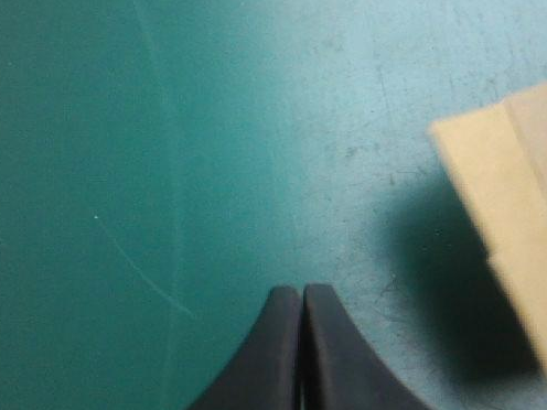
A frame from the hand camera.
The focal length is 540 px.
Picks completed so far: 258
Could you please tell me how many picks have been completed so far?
258 picks.

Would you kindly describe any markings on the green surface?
The green surface has thin, pale scratch-like lines and small light specks on it.

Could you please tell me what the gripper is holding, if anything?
Nothing.

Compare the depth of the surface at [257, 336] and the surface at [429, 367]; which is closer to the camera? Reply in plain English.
Out of the surface at [257, 336] and the surface at [429, 367], closest to the camera is the surface at [257, 336].

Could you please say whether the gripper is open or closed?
It looks closed.

